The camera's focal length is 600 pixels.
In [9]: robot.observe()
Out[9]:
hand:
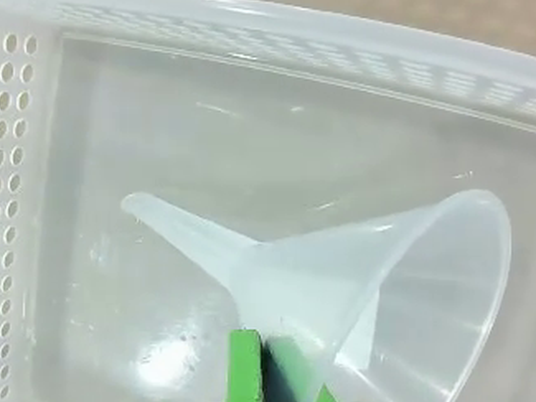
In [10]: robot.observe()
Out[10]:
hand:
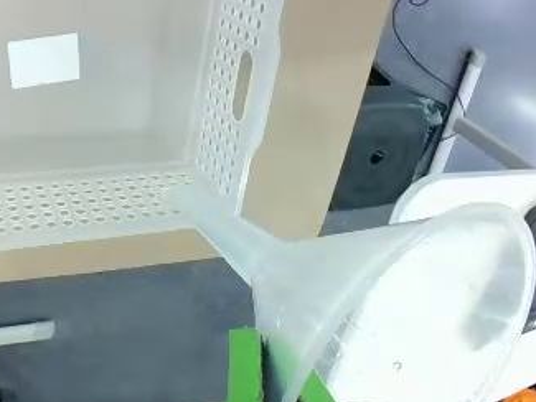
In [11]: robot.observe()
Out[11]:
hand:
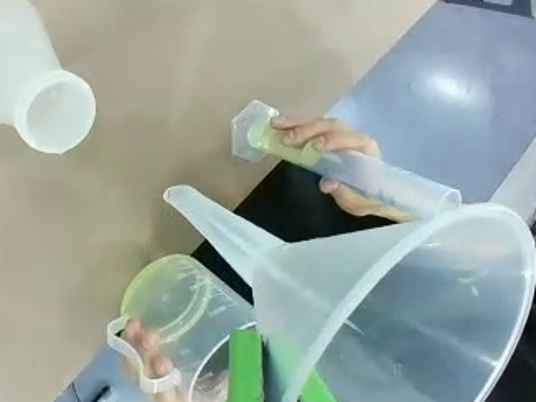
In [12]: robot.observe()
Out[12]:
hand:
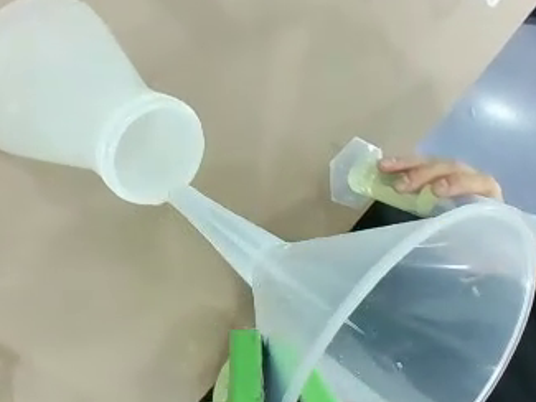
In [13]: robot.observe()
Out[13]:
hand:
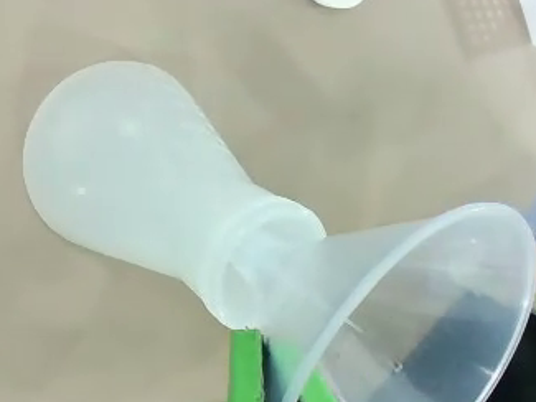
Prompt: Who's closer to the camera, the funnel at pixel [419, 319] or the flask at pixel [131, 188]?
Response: the funnel

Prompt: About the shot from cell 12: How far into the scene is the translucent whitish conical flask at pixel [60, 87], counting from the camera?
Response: 26.6 centimetres

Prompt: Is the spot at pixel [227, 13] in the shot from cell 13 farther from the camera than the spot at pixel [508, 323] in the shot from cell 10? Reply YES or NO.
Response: YES

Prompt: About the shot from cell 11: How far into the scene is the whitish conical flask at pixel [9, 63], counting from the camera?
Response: 32.7 centimetres

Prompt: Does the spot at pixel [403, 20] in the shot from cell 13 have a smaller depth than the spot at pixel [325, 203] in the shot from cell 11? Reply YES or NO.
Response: YES

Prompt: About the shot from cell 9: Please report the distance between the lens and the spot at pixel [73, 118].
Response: 24.8 centimetres

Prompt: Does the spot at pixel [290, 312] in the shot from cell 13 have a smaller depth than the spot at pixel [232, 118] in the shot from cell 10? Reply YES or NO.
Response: YES

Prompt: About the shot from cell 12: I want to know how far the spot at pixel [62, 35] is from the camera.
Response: 30.5 centimetres

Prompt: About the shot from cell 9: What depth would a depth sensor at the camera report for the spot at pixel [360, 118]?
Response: 21.1 centimetres

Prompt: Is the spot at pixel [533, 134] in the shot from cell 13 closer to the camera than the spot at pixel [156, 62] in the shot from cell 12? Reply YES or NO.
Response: NO

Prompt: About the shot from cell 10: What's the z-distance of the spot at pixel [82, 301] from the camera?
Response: 164.5 centimetres

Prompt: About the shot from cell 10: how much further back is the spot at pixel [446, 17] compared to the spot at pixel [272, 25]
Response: 143.7 centimetres

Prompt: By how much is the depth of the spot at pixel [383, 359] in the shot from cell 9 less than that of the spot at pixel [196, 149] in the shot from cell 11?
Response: 41.1 centimetres

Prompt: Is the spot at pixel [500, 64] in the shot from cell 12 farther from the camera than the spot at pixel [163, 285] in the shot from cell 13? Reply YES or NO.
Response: YES

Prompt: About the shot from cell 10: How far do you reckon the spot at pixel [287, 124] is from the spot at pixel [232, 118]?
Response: 9.7 centimetres

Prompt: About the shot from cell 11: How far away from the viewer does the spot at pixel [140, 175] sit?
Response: 59.3 centimetres

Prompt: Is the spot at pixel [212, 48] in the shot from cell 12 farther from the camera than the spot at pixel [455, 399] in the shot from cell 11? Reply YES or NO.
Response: YES

